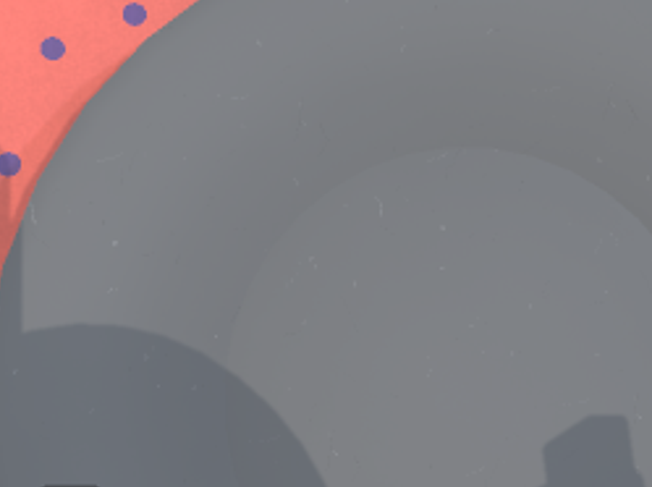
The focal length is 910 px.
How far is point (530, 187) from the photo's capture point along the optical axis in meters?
0.161

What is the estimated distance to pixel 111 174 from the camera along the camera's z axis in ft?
0.456

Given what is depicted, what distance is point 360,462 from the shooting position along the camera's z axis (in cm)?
14.9

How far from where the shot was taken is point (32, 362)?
0.132 meters

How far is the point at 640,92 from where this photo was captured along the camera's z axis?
158 millimetres

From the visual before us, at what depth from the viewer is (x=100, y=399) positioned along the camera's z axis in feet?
0.448

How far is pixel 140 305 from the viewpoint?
0.464 ft

